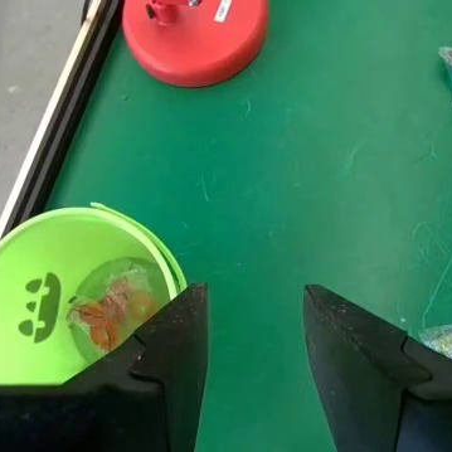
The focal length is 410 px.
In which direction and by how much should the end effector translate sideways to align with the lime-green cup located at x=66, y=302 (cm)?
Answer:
left by 14.9
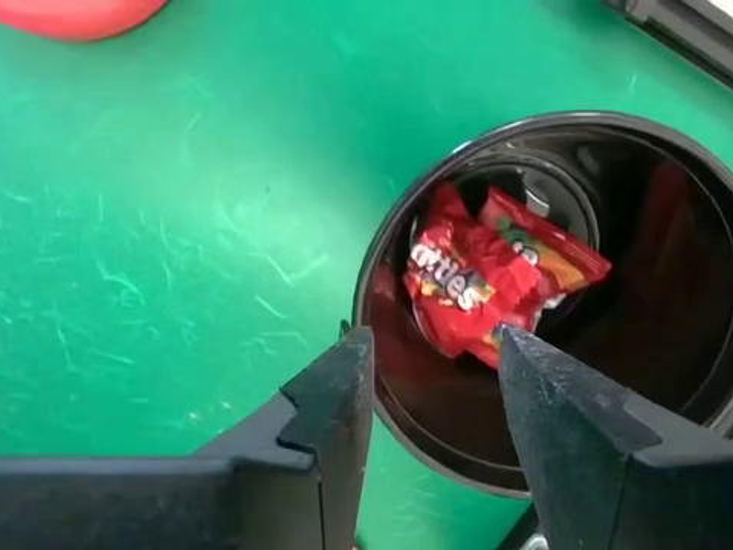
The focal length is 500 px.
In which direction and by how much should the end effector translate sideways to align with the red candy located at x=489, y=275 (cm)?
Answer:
right by 3.0
